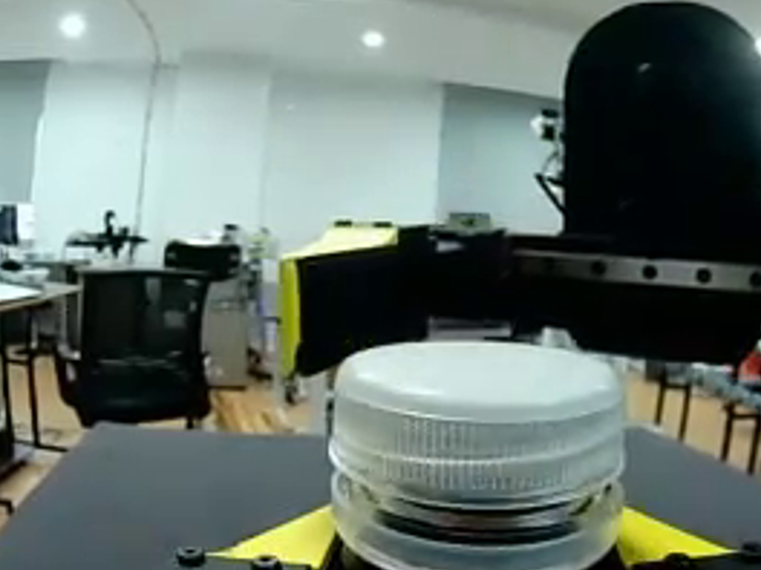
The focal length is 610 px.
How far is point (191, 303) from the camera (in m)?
1.79
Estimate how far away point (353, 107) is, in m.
3.85
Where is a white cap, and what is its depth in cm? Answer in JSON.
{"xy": [479, 450], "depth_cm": 6.8}
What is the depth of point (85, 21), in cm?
275.9
